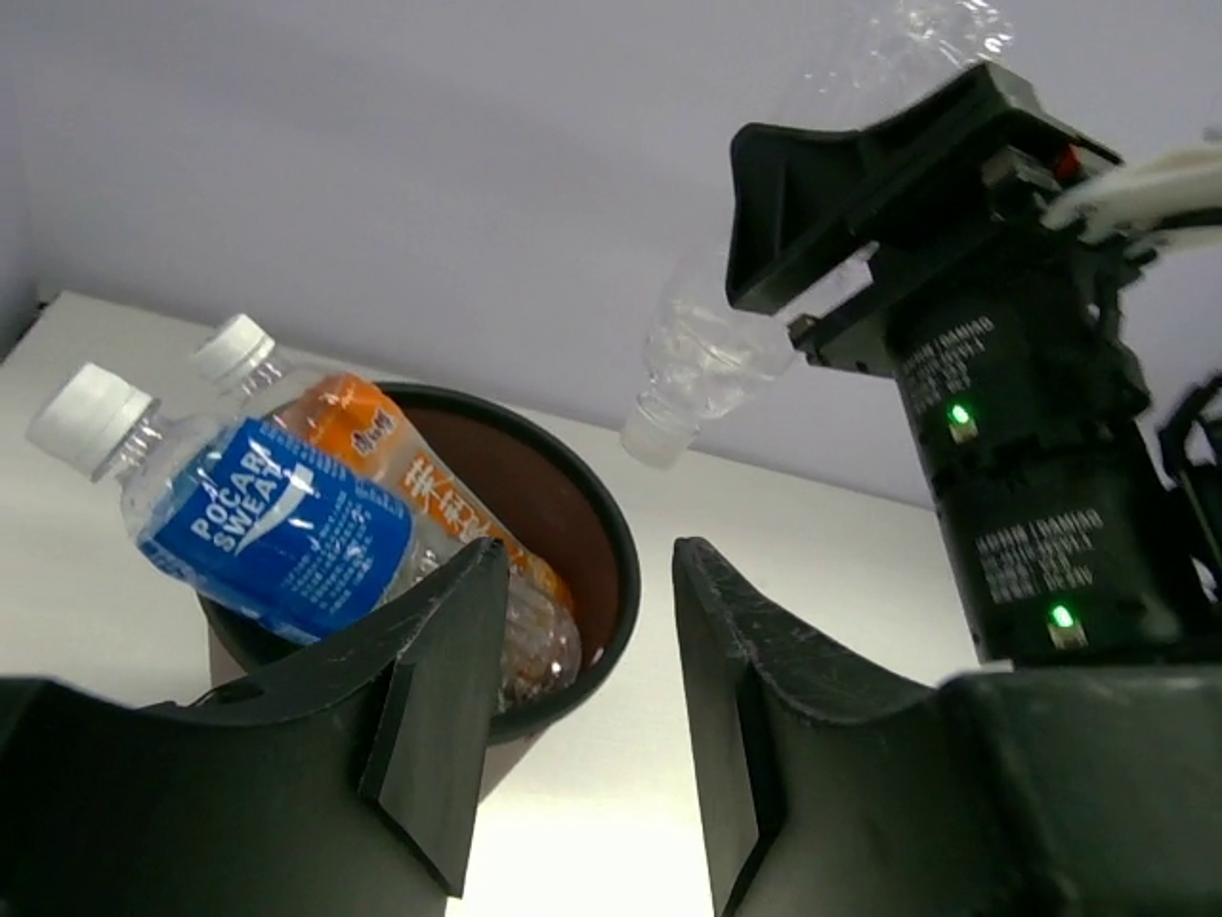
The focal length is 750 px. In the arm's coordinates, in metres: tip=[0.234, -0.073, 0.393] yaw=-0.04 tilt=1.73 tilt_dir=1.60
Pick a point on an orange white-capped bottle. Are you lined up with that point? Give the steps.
Orange white-capped bottle: pixel (363, 430)
Going straight down, the gripper lands: below the picture
Error right in the picture: about -0.061 m
Error up in the picture: about 0.140 m
Picture right, in the arm's axes = (cos(yaw), sin(yaw)) = (cos(-0.04), sin(-0.04)) = (0.999, -0.040)
Picture up, in the arm's axes = (-sin(yaw), cos(yaw)) = (0.040, 0.999)
Move = error right * picture right + error up * picture up = -0.061 * (0.999, -0.040) + 0.140 * (0.040, 0.999) = (-0.055, 0.142) m
Goal = tip + move = (0.234, -0.073) + (-0.055, 0.142) = (0.179, 0.069) m
Distance to move = sqrt((-0.055)^2 + 0.142^2) = 0.152 m
Lined up (within 0.02 m)? 0.152 >= 0.02, so no
